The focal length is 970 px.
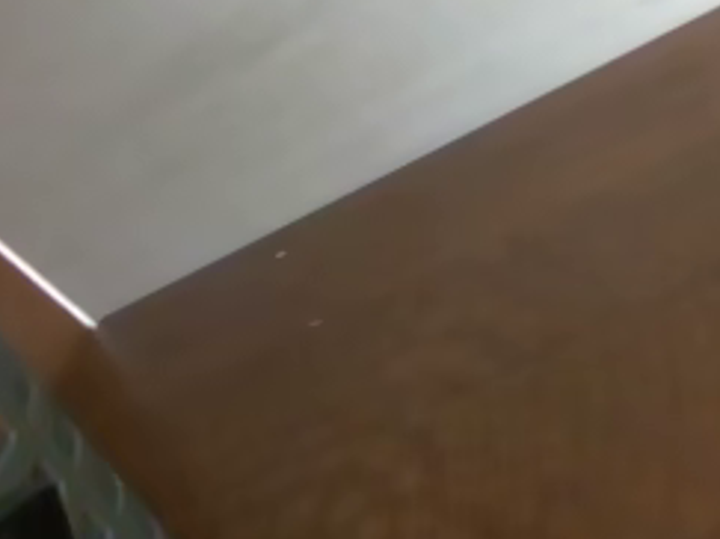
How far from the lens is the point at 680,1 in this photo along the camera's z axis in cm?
56.6

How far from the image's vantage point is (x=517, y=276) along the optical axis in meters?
0.48

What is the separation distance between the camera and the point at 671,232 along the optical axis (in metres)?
0.42

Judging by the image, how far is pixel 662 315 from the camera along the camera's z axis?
0.38 m

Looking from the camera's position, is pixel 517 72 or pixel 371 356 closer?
pixel 371 356

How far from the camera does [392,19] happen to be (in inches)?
24.27

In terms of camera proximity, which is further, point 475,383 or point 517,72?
point 517,72

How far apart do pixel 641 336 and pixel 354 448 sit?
14.7cm

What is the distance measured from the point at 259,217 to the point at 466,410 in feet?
1.12

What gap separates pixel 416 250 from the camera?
1.867ft

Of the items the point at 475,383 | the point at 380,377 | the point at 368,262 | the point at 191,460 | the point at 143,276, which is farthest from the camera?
the point at 143,276

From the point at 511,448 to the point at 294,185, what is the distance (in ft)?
1.19

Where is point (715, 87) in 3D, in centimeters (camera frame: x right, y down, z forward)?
(19.2, -9.8, 49.3)

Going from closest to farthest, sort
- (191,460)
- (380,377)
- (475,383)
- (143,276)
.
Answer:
(475,383) < (380,377) < (191,460) < (143,276)

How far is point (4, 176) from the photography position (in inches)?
29.80

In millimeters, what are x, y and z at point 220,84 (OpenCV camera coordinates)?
(-90, -125, 672)

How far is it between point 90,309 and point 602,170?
46.5 cm

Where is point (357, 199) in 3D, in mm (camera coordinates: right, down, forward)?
(0, -49, 690)

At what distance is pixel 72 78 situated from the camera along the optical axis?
697mm

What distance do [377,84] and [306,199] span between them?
0.11 m

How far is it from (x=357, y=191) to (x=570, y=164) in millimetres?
205

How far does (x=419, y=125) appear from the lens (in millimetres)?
657
